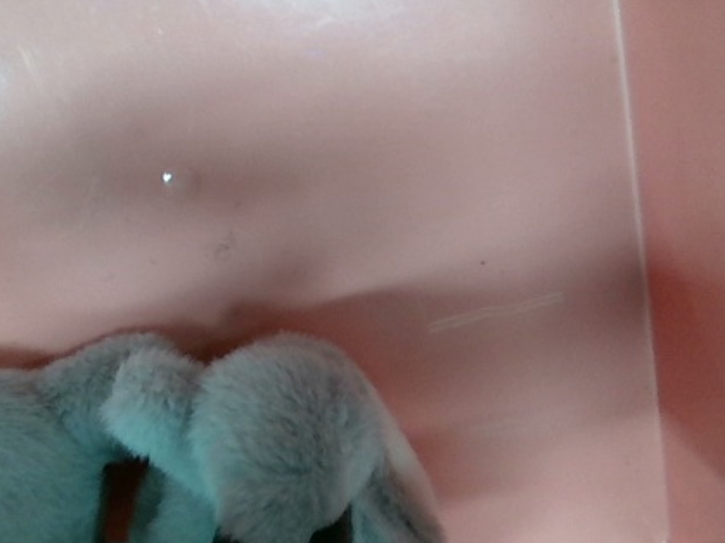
What distance is the spot at (x=9, y=422) from the camera at in inches? Answer in JSON.
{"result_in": 6.2}
How far does the plush toy seen at (x=35, y=504) lie from the point of view of this shot in inches? Answer in JSON.
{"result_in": 6.0}
Which is at less depth: the spot at (x=656, y=45) or the spot at (x=651, y=282)? Answer in JSON.
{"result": "spot at (x=656, y=45)"}
distance from camera to the spot at (x=487, y=206) in inches? Answer in JSON.
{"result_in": 6.8}
